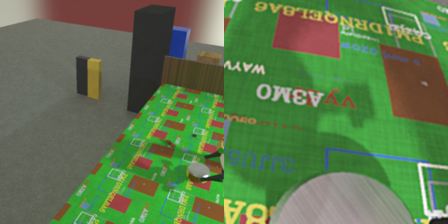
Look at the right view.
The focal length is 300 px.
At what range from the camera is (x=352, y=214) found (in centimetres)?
15.3

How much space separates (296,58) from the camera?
0.890 feet

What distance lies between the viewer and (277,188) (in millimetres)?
188

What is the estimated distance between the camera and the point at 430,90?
293 millimetres

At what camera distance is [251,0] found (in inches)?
12.55

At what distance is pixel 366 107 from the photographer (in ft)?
0.834

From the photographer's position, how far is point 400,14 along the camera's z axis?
15.01 inches
